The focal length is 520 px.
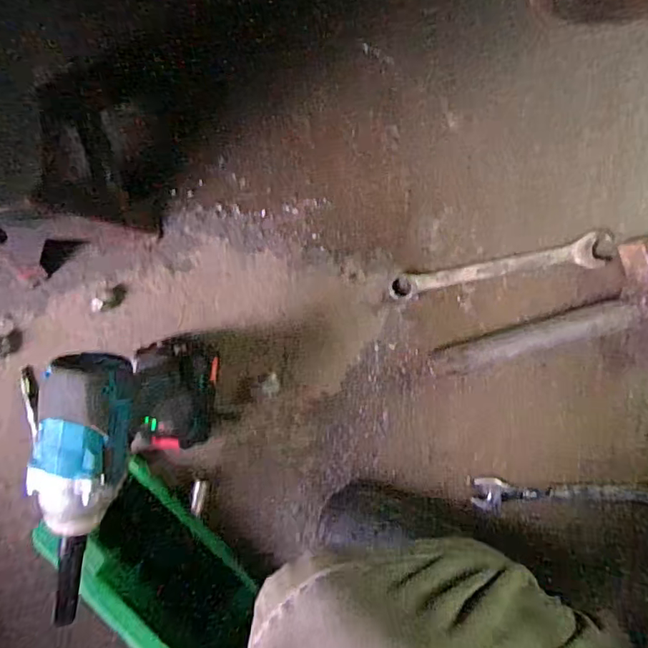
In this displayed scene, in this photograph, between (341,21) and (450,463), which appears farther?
(450,463)

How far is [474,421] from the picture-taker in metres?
0.568

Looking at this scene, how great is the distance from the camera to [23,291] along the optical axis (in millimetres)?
606

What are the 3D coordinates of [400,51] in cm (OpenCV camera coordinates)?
(7.9, -28.5, 52.0)

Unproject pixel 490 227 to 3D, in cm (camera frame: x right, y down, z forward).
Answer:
(17.7, -10.4, 54.0)

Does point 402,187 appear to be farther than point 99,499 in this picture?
Yes

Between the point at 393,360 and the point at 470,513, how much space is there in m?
0.186

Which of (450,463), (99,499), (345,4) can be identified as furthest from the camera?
(450,463)

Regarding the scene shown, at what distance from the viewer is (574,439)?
1.815 ft

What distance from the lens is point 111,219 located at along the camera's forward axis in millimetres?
561

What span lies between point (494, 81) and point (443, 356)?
293 mm

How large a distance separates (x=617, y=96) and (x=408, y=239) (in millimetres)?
256

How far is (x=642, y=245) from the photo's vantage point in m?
0.485

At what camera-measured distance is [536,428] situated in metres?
0.558

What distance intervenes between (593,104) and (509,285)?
0.666ft

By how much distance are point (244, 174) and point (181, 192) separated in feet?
0.240

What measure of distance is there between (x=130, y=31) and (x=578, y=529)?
2.266 ft

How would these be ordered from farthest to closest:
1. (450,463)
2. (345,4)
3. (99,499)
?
(450,463) → (345,4) → (99,499)

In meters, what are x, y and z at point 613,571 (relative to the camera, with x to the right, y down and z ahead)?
(0.300, 0.254, 0.542)

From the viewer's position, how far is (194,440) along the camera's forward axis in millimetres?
573

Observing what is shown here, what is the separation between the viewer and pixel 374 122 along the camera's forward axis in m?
0.541

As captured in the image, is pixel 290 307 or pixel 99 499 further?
pixel 290 307

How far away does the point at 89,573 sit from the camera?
51.2cm
